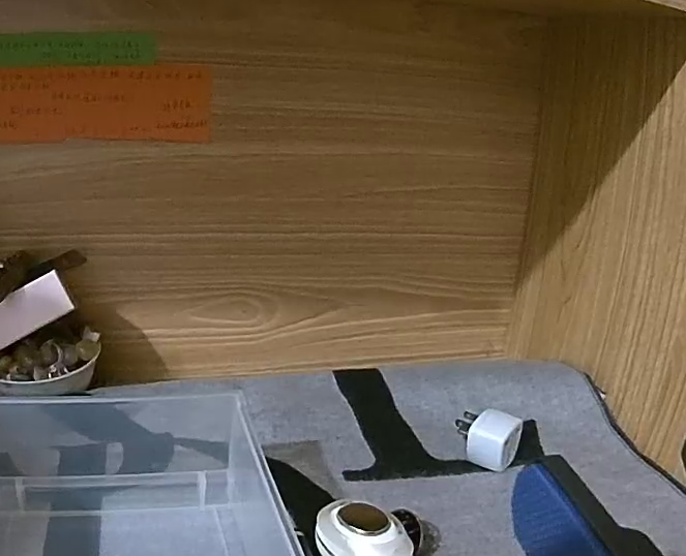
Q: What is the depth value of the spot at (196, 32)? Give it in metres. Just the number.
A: 0.479
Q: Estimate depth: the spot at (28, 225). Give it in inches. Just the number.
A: 19.0
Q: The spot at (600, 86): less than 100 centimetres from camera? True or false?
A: True
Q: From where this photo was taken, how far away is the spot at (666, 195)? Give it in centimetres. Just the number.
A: 44.6
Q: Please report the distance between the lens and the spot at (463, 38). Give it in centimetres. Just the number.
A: 55.4
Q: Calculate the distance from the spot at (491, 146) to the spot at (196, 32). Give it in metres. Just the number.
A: 0.297
